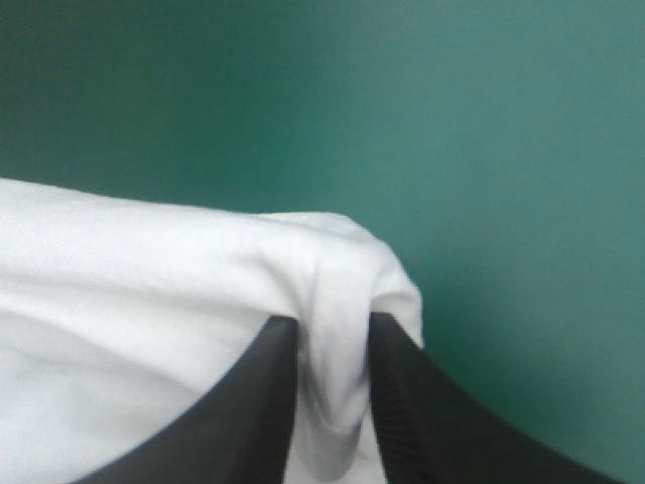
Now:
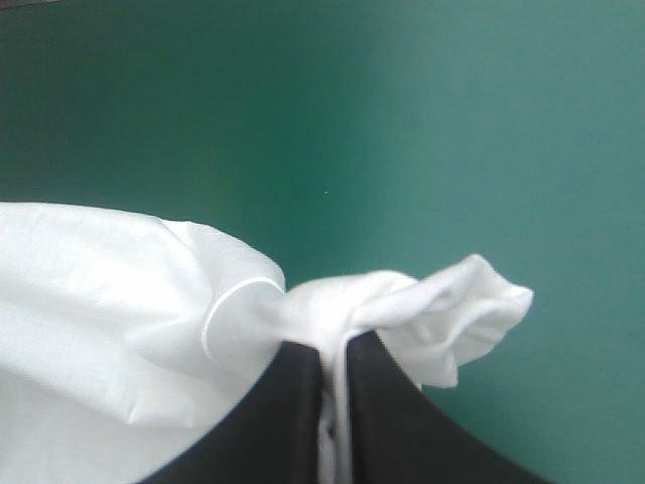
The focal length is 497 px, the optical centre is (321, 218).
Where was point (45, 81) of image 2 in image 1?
out of view
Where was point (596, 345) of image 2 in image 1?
out of view
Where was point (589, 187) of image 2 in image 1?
out of view
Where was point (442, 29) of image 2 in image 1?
out of view
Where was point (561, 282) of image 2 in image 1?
out of view
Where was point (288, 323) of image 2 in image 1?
moved
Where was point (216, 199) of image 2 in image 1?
out of view
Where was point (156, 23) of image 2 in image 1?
out of view
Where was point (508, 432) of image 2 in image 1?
out of view
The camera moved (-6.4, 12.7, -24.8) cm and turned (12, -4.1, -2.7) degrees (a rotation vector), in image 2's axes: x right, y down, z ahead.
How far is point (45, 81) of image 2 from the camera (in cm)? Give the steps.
Same point in image 1: out of view, so can't triangulate
Depth ≈ 56.1 cm
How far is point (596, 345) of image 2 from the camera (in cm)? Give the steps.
Same point in image 1: out of view, so can't triangulate
Depth ≈ 32.4 cm
